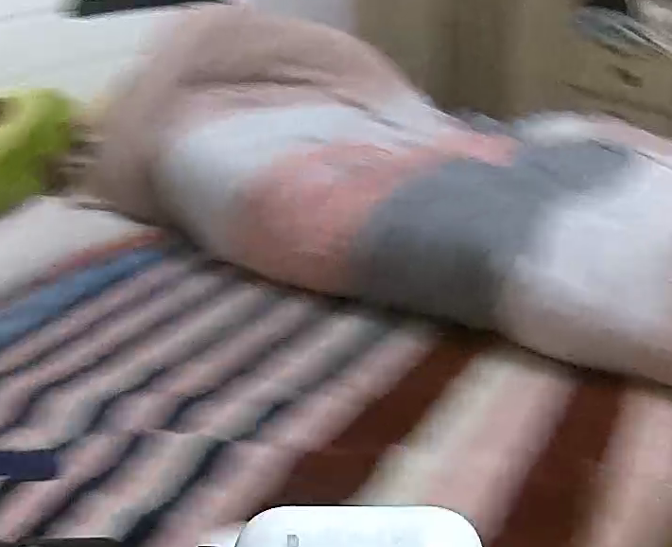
true distance the spot at pixel column 350, row 191 to the spot at pixel column 240, row 1 - 121.5 cm
shallower of the spot at pixel column 142, row 154 and the spot at pixel column 240, row 1 - the spot at pixel column 142, row 154
the spot at pixel column 350, row 191 depth (from camera) - 65.6 cm
shallower of the spot at pixel column 364, row 440 and the spot at pixel column 304, row 237 - the spot at pixel column 364, row 440
the spot at pixel column 457, row 225 camera depth - 57.8 cm
